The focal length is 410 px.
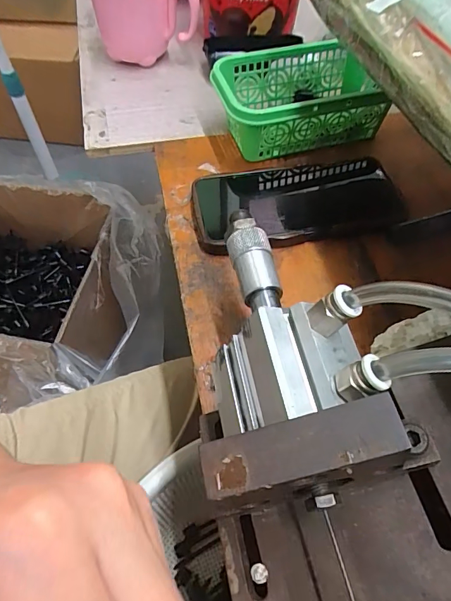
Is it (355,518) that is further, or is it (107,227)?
(107,227)

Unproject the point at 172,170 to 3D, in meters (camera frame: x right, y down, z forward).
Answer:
(-0.047, -0.118, 0.375)

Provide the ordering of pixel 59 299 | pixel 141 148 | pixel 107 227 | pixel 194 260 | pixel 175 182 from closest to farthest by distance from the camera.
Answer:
pixel 194 260, pixel 175 182, pixel 141 148, pixel 107 227, pixel 59 299

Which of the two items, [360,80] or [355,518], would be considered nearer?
[355,518]

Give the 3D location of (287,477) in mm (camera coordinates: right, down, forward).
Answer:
(21, 59, 136)

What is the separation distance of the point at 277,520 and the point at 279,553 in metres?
0.013

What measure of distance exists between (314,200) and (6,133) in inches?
57.05

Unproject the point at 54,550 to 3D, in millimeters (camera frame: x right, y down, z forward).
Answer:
(-35, 52, 85)

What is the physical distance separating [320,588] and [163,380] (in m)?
0.291

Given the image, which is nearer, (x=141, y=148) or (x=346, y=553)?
(x=346, y=553)

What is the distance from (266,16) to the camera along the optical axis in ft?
1.459

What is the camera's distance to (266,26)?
1.493 ft

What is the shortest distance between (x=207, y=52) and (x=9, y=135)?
135.1cm

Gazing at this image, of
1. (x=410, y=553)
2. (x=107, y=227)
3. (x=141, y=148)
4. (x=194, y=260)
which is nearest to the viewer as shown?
(x=410, y=553)

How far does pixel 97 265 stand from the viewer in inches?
25.74

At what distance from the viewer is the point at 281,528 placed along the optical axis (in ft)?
0.626

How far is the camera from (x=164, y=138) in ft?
1.319

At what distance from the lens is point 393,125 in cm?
40.5

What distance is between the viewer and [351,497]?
0.614 feet

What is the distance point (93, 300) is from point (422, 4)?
565 mm

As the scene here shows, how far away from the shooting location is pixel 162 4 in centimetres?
42.0

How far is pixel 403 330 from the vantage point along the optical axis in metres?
0.242

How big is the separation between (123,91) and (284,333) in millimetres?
394
